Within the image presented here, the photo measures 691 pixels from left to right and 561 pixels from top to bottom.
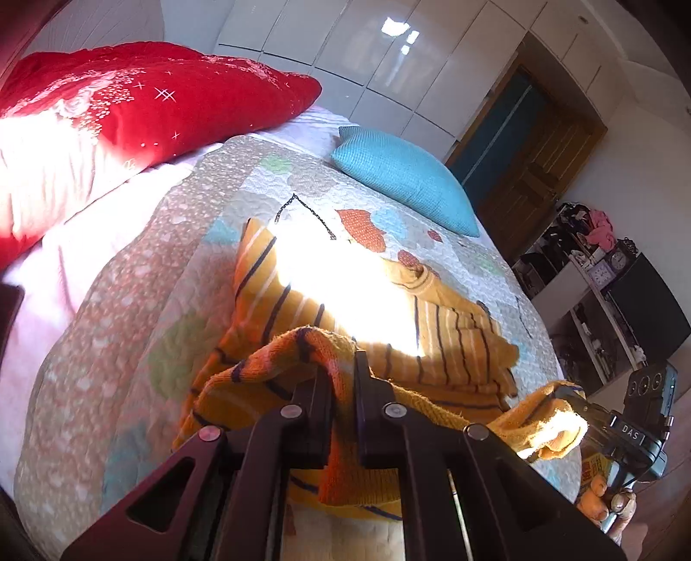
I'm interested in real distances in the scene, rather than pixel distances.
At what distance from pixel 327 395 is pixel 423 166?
0.634 metres

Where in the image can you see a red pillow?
(143, 99)

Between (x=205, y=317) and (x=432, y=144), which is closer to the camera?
(x=205, y=317)

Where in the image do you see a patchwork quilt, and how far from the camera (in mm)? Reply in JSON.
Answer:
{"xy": [130, 302], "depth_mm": 196}

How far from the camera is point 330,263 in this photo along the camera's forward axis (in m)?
0.347

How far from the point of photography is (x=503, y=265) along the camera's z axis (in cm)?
71.4

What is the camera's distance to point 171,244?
259 millimetres

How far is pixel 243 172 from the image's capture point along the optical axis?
42.1 centimetres

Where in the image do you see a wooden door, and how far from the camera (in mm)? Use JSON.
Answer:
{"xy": [531, 164], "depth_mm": 2274}

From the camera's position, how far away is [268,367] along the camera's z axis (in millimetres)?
115

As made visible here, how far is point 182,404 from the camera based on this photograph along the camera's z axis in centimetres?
17.1

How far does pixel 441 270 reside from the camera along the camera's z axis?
1.658 ft

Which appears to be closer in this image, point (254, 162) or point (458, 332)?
point (458, 332)

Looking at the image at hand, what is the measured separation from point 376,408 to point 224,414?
0.265 feet

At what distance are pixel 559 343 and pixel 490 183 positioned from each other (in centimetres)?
237.9

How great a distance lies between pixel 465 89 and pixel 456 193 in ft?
5.695

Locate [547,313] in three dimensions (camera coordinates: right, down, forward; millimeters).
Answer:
(1470, 181, 1484)

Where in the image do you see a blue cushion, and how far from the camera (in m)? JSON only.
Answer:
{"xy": [406, 173], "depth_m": 0.567}

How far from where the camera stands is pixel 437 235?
1.910 feet

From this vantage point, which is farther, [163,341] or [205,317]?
[205,317]

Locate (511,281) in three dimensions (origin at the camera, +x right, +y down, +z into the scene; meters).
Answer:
(0.473, -0.019, 0.638)
